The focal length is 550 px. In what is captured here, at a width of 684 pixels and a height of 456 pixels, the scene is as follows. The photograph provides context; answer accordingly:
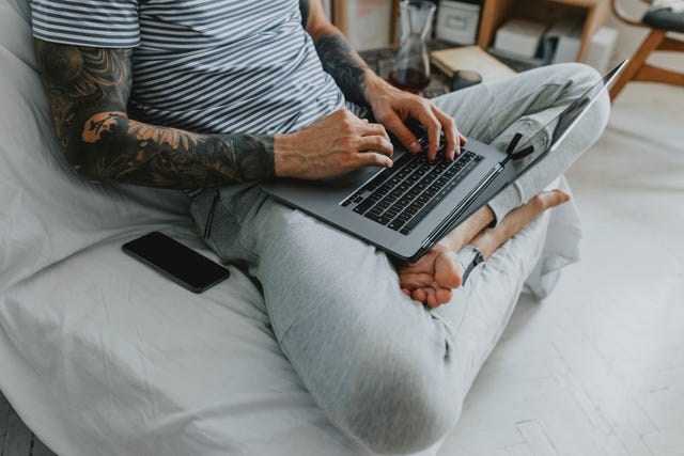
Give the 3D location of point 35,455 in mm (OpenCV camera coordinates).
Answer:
(-560, 416, 1011)

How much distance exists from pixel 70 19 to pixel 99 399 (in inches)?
21.1

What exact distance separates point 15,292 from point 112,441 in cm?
27

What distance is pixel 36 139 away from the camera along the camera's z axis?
86 cm

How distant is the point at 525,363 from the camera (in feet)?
4.01

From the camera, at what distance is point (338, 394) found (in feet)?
2.19

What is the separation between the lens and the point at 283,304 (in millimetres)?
761

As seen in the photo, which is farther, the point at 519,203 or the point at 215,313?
the point at 519,203

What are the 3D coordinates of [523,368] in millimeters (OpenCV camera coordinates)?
(396, 309, 1210)

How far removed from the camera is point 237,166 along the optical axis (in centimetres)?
88

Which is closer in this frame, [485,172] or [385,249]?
[385,249]

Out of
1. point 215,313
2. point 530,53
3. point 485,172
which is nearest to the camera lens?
point 215,313

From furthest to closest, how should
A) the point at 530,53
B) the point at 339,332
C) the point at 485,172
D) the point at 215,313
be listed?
the point at 530,53 → the point at 485,172 → the point at 215,313 → the point at 339,332

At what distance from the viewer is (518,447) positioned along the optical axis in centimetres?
106

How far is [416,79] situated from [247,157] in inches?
27.1

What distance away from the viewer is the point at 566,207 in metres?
1.26

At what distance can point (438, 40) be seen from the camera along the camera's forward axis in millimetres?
2016

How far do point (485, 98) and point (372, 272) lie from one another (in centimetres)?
57

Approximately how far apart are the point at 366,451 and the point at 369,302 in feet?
0.69

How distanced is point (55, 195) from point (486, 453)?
0.89m

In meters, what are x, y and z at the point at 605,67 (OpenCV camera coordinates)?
(1.01, -0.61, 2.12)

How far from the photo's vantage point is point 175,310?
818mm

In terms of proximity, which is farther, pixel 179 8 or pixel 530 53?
pixel 530 53
